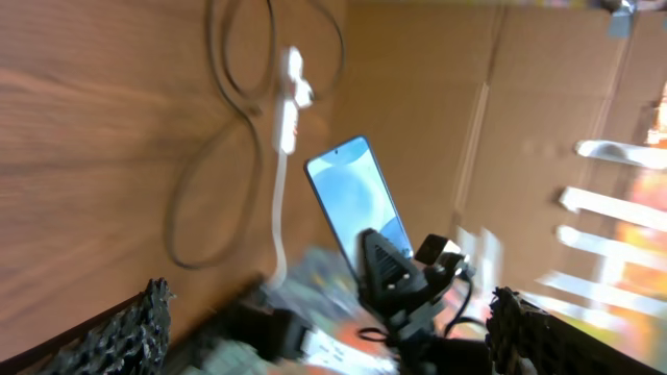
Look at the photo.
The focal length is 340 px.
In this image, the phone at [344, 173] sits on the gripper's right.
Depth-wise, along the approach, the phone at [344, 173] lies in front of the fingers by 0.252 meters.
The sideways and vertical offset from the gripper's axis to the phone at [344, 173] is 0.010 meters right and 0.069 meters down.
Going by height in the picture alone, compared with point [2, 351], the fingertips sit higher.
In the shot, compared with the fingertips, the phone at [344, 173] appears higher.
